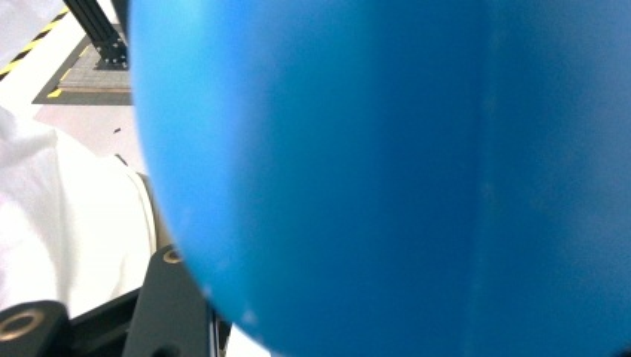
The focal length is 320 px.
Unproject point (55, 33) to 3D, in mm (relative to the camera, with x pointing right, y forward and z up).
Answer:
(-1402, 1739, 783)

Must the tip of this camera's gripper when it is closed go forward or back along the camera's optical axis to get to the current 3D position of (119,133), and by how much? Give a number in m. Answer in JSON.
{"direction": "forward", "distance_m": 1.173}

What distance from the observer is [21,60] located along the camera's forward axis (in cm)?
160.4

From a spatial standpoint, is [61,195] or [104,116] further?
[104,116]

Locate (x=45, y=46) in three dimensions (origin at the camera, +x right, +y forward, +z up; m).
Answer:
(-1.398, 1.667, 0.681)

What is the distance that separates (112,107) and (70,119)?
168mm

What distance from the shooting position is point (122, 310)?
80 mm

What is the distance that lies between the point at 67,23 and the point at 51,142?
6.520ft

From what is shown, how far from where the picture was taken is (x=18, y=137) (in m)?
0.327

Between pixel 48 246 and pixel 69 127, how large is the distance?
52.21 inches

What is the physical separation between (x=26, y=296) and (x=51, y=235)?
0.052m

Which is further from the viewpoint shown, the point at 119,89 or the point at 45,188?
the point at 119,89

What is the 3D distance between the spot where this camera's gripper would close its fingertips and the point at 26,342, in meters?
0.087

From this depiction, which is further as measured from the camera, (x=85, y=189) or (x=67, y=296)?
(x=85, y=189)

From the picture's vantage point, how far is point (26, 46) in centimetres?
167.2

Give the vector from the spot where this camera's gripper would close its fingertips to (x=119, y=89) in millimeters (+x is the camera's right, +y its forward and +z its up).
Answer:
(-872, 1310, 396)

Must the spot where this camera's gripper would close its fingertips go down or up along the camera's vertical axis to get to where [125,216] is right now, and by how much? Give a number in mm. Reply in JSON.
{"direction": "down", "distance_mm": 38}

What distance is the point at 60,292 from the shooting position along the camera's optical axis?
28.1 centimetres

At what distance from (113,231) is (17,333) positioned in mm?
329

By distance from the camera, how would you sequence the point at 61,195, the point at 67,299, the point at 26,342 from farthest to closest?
the point at 61,195 > the point at 67,299 > the point at 26,342

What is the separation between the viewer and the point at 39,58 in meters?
1.610

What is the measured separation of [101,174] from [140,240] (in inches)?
3.44

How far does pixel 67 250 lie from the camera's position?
302 mm

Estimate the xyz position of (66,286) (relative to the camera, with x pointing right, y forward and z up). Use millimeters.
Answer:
(-224, 290, -98)

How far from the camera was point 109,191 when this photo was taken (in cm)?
36.9

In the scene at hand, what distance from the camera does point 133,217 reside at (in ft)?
1.245

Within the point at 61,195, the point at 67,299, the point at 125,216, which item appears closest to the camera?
the point at 67,299
